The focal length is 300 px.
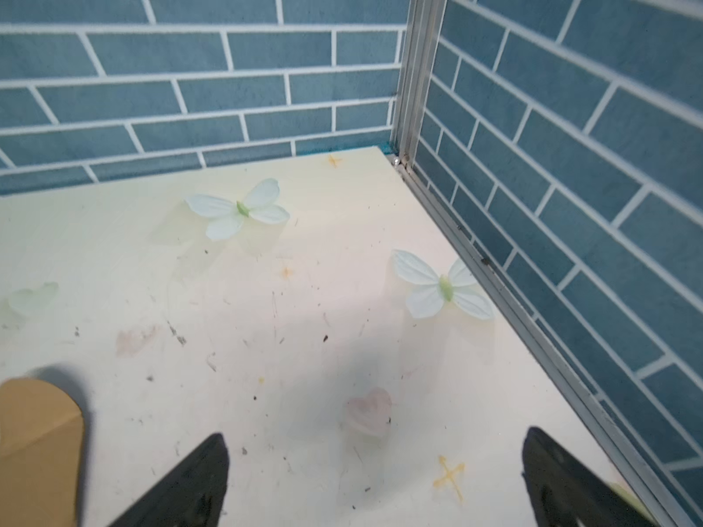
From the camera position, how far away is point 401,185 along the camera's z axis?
0.405 meters

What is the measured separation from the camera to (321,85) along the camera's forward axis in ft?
1.357

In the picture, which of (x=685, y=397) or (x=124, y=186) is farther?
(x=124, y=186)

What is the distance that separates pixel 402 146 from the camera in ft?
1.600

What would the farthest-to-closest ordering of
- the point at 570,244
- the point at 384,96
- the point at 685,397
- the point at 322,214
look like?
the point at 384,96
the point at 322,214
the point at 570,244
the point at 685,397

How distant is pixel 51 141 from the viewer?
1.186 ft

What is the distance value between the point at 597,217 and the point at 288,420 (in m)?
0.295

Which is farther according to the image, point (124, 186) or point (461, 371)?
point (124, 186)

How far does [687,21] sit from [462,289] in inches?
8.87

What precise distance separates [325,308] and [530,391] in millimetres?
188

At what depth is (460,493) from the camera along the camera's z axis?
18.9 cm

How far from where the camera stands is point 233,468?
196 mm

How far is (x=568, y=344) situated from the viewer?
294 millimetres

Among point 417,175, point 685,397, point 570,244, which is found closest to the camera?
point 685,397

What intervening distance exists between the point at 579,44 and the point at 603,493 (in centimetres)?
30.3

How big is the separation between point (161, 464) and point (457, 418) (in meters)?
0.206

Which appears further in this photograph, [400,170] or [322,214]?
[400,170]

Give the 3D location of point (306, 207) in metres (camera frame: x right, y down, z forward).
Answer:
(-0.052, -0.063, 0.365)

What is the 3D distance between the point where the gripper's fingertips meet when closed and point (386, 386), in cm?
14.8

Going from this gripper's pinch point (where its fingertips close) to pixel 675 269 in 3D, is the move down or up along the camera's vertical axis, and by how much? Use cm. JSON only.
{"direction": "up", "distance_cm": 5.1}

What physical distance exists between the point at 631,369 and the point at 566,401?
0.230 ft

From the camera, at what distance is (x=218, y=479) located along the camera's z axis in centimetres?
8.7

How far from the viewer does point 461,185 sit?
408 mm

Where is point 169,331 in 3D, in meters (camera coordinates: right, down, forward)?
(-0.151, 0.054, 0.256)

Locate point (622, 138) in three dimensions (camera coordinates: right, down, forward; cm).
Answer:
(20.6, -8.9, 21.6)

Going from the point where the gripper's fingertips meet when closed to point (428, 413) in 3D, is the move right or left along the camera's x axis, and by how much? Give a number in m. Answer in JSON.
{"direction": "right", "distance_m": 0.054}

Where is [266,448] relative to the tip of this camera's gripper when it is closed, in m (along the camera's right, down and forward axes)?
(-0.064, 0.065, 0.111)
